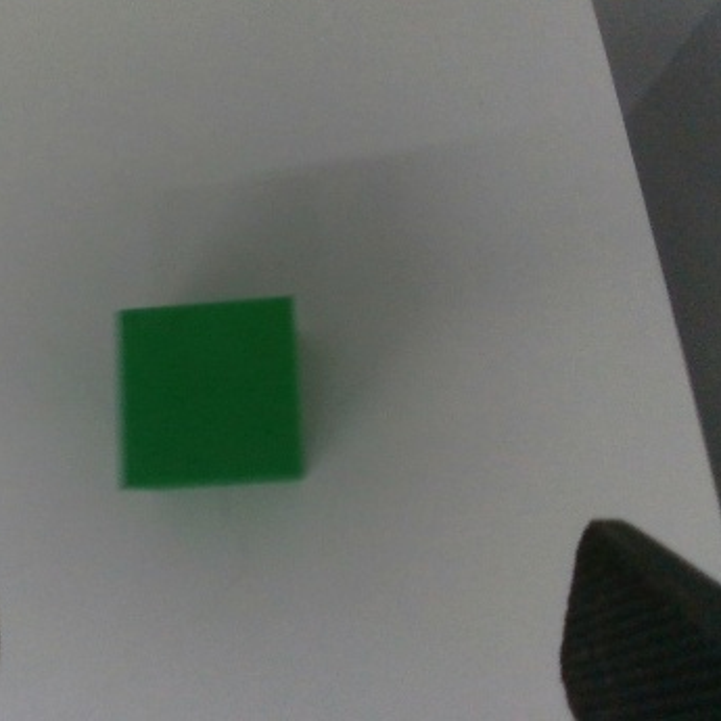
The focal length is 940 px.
**Question:** What does the green cube near [212, 406] measure across (centimetres)? Number only.
**Answer:** 4.9

**Question:** Estimate how far from the lens the green cube near [212, 406] is. Use centimetres. Number only.
**Answer:** 25.9

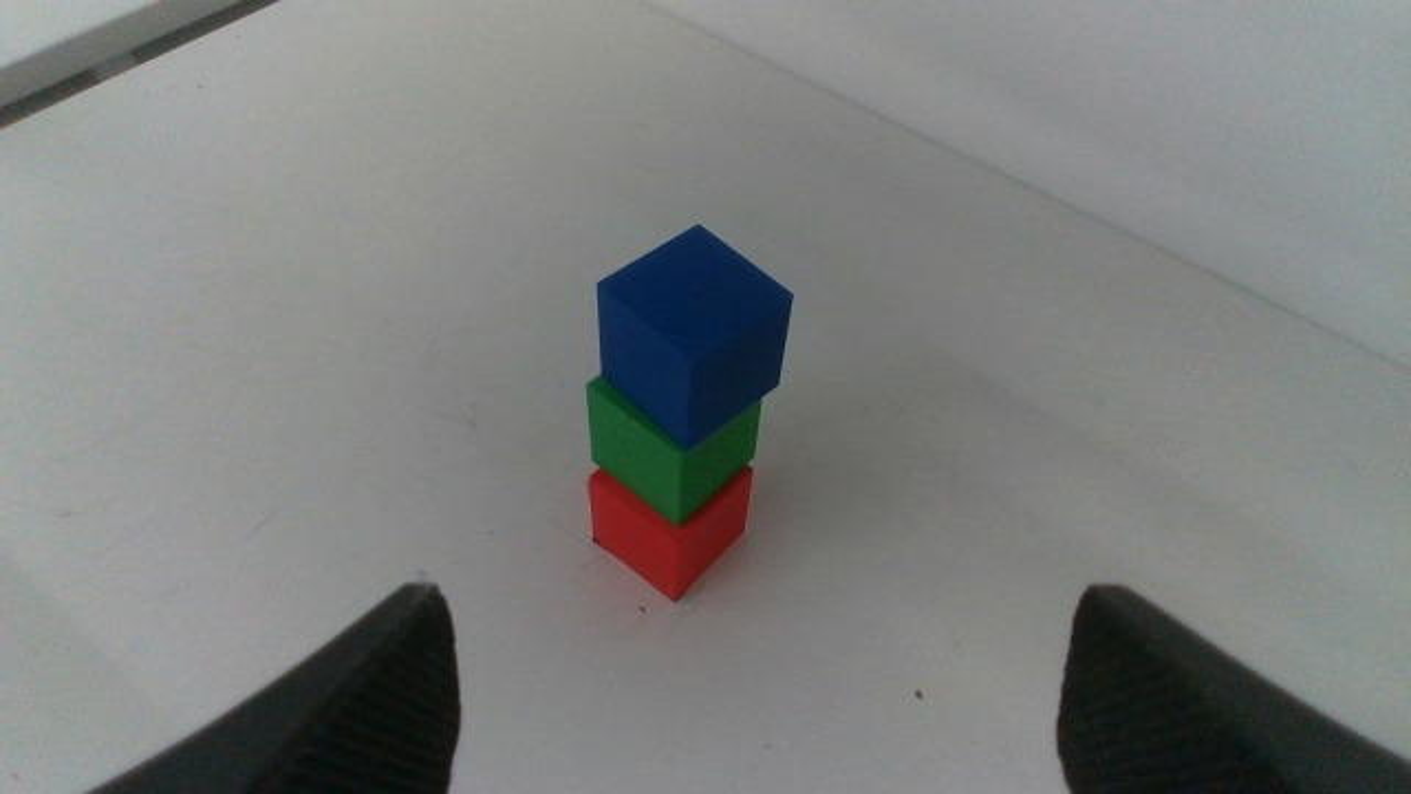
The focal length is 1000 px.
**Question:** What does the blue cube near [693, 307] measure across (centimetres)? Number only.
**Answer:** 6.9

**Question:** Estimate how far from the lens the blue cube near [693, 307] is. Use centimetres. Number only.
**Answer:** 33.5

